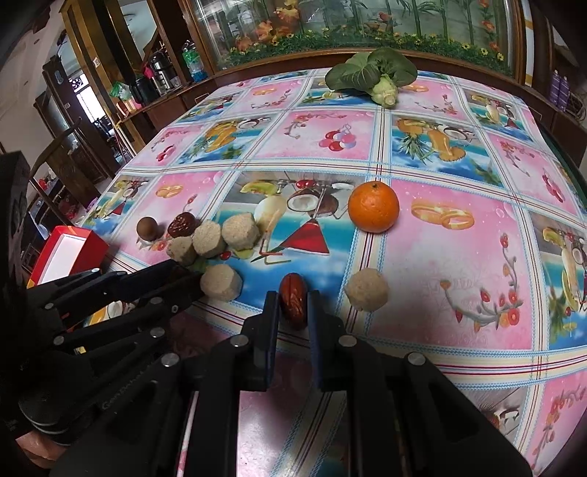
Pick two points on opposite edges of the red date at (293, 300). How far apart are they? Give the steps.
True span ≈ 3.0 cm
Opposite edges: (293, 272), (293, 327)
Span in the image = 327 − 272 = 55 px
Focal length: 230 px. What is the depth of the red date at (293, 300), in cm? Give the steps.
Distance from the camera = focal length × true span ÷ span in the image = 230 × 3.0 ÷ 55 = 12.5 cm
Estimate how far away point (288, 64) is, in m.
0.90
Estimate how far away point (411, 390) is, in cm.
5.0
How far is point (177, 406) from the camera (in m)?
0.05
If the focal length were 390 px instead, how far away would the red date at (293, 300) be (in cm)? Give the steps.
Distance from the camera = focal length × true span ÷ span in the image = 390 × 3.0 ÷ 55 = 21.3 cm
